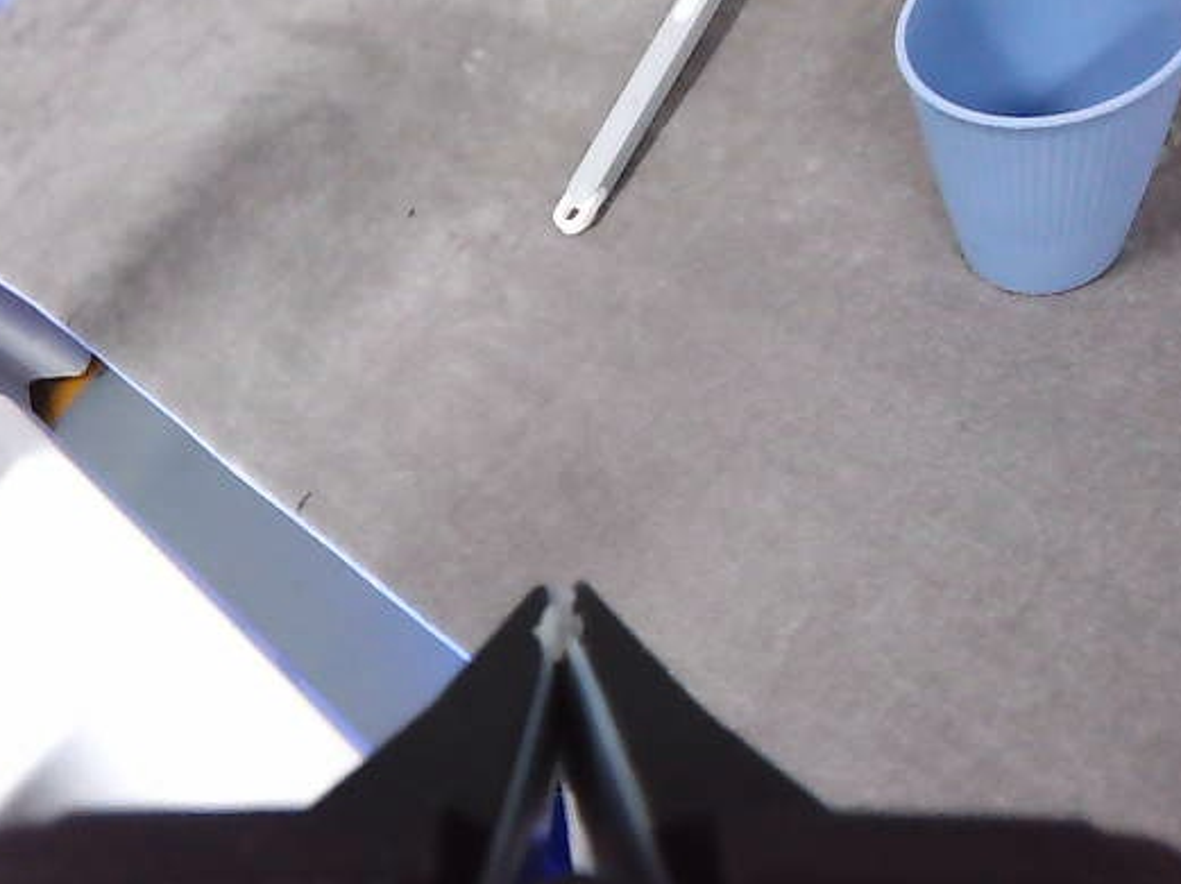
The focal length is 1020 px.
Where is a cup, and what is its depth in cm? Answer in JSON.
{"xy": [1050, 37], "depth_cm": 34.4}
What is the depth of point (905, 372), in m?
0.38
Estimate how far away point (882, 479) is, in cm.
36.4
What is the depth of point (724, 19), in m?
0.49
